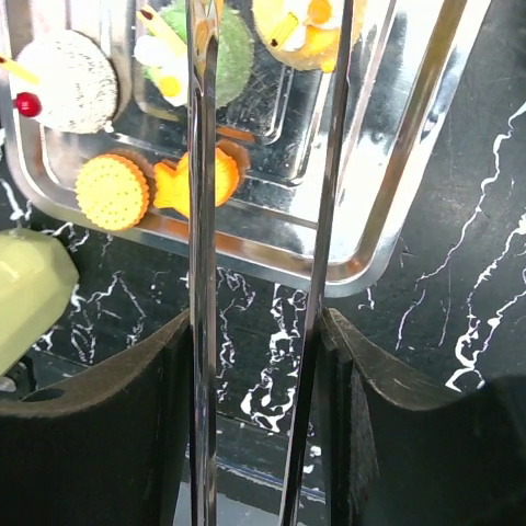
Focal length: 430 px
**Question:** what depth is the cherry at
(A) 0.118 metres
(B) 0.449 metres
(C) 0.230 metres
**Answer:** (C)

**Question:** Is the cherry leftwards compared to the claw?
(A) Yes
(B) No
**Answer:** (A)

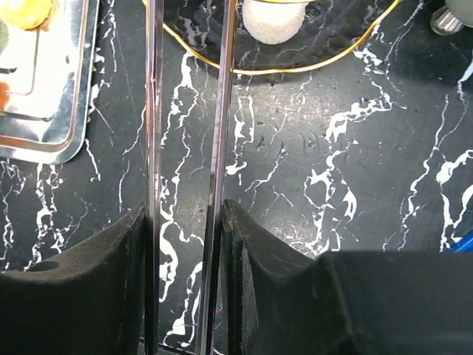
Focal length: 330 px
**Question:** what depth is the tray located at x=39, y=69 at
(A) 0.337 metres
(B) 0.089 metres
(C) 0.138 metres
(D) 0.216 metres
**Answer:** (A)

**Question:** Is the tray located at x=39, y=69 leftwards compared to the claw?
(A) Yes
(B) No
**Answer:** (A)

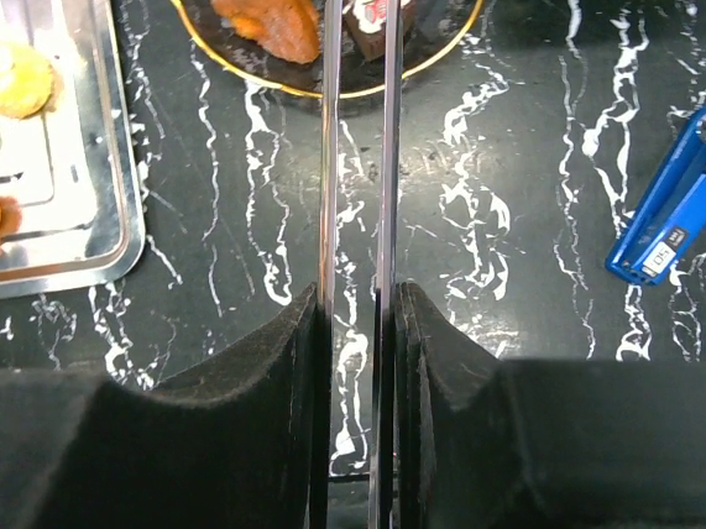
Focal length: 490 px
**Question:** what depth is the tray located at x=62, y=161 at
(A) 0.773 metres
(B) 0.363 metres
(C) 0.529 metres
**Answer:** (B)

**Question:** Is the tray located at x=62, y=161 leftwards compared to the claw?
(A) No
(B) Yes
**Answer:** (B)

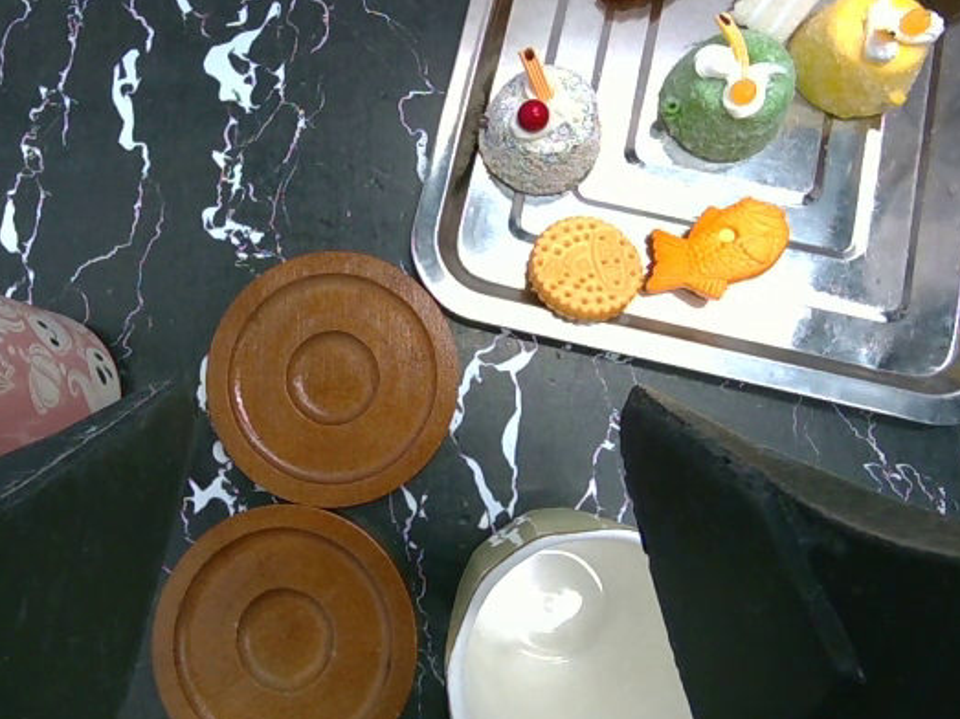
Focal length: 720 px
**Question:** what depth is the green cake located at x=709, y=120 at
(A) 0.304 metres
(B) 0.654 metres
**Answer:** (A)

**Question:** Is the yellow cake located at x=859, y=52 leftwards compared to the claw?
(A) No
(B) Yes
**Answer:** (A)

